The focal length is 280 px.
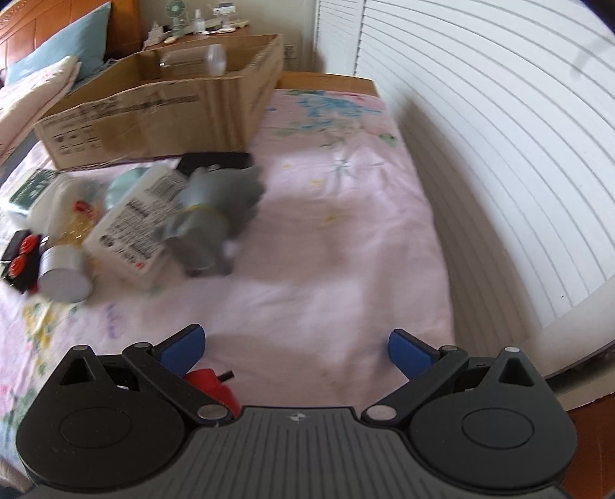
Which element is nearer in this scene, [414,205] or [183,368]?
[183,368]

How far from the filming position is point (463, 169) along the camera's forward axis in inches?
12.90

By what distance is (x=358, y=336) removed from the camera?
0.15 meters

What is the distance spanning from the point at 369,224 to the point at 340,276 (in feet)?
0.16

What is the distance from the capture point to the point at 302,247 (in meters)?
0.18

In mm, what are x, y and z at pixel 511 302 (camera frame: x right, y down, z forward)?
(248, 44, 263)

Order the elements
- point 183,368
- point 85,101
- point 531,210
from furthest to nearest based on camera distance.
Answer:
point 85,101
point 531,210
point 183,368

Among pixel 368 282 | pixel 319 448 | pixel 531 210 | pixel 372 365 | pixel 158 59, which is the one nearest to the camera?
pixel 319 448

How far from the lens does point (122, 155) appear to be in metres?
0.23

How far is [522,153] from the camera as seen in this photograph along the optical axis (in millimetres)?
218

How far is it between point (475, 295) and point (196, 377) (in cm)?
36.1

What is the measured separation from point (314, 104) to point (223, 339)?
0.29 m

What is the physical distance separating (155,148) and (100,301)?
0.496 feet

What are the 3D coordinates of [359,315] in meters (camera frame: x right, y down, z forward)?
(0.034, 0.029, 0.157)

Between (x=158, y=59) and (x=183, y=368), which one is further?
(x=158, y=59)

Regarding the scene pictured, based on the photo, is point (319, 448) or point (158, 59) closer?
point (319, 448)

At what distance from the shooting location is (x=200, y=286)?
0.549ft

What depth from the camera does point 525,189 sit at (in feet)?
0.74

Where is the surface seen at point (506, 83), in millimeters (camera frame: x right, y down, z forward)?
(231, -201, 206)

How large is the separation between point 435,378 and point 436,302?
0.11 meters

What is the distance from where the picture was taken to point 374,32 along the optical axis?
0.47 metres

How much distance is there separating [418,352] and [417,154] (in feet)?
1.43

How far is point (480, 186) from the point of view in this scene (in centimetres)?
30.0
